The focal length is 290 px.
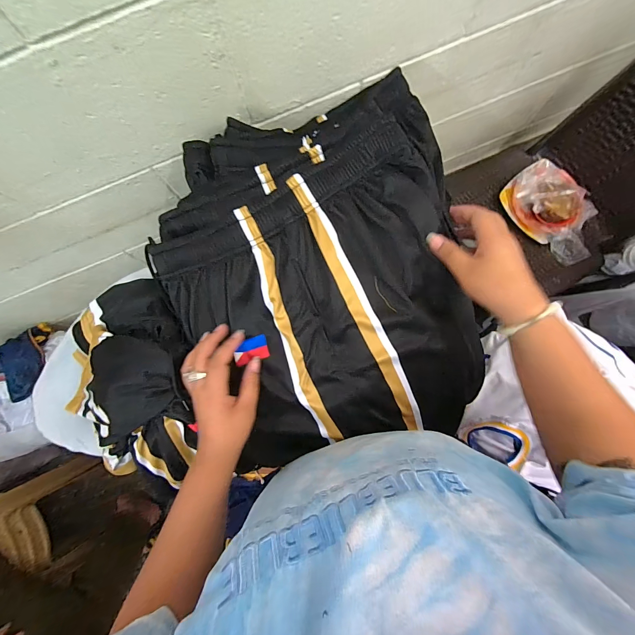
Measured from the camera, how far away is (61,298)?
869 millimetres

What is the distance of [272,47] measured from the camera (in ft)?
1.360

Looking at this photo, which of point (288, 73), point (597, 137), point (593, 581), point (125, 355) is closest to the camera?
point (593, 581)

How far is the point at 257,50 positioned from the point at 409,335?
442 mm

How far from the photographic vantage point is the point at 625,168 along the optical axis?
0.757 metres

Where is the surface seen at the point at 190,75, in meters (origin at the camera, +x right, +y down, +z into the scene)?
(-0.177, -0.337, 0.410)

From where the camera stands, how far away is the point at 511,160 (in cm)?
91.8

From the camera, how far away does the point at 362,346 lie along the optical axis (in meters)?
0.353

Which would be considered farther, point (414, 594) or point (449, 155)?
point (449, 155)

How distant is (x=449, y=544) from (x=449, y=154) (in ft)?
3.383

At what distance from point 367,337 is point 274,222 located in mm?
179

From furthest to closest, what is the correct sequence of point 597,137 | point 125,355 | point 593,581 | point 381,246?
point 597,137, point 125,355, point 381,246, point 593,581

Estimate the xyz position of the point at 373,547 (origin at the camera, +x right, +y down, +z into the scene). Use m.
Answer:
(0.034, 0.140, 0.179)

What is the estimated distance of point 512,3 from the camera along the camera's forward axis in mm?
497

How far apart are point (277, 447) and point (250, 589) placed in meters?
0.222

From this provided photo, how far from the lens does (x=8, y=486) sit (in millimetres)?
1071

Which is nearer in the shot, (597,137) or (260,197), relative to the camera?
(260,197)

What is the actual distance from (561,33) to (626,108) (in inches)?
10.32

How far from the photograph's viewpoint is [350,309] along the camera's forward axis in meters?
0.348

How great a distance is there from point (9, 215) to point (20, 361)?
0.565 metres

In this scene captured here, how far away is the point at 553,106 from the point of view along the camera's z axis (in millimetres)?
836

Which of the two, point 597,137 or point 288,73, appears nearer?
point 288,73

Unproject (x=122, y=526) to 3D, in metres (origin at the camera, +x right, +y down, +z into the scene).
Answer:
(-0.726, 0.776, 1.094)
